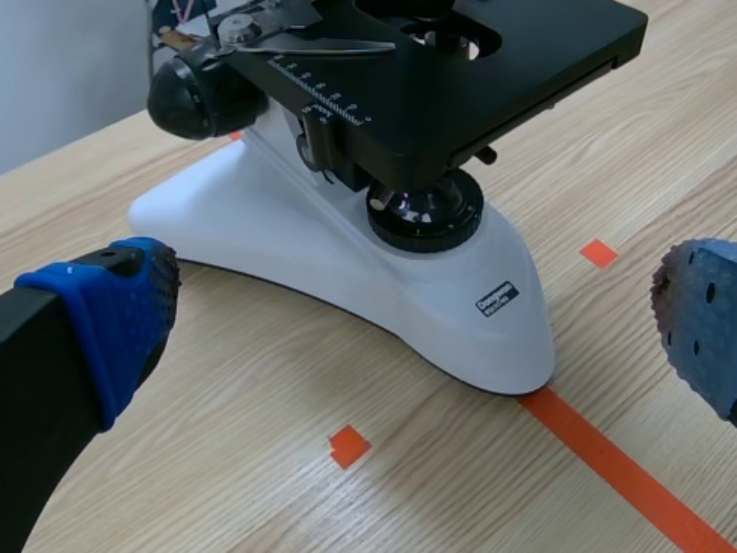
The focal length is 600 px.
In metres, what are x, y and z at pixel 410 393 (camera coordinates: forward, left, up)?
(0.346, -0.024, -0.068)

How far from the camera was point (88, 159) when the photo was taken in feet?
1.693

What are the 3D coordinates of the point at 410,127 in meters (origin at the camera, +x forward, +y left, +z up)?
(0.211, -0.015, 0.053)

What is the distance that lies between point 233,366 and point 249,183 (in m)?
0.120

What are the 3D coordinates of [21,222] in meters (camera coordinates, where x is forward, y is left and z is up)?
(0.469, 0.276, 0.043)

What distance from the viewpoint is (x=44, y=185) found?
0.498m

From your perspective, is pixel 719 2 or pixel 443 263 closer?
pixel 443 263

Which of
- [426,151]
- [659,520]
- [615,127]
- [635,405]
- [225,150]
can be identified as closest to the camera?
[426,151]

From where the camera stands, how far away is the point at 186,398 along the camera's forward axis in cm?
35.5

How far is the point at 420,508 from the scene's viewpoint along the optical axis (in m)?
0.304

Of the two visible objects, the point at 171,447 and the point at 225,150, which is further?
the point at 225,150

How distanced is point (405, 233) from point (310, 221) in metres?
0.074

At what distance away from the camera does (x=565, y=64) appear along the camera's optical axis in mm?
227

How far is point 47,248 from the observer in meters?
0.447

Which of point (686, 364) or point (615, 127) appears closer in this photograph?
point (686, 364)

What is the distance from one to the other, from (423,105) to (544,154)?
0.286 meters

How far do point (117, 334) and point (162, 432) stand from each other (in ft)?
0.885

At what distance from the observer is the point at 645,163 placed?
1.509ft

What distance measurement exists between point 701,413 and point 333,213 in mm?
234

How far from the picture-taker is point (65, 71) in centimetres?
129.7

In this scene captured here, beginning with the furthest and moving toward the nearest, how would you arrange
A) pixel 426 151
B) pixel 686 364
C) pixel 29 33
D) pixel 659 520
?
pixel 29 33, pixel 659 520, pixel 426 151, pixel 686 364

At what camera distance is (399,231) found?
0.315m

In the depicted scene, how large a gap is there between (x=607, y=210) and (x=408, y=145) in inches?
10.92
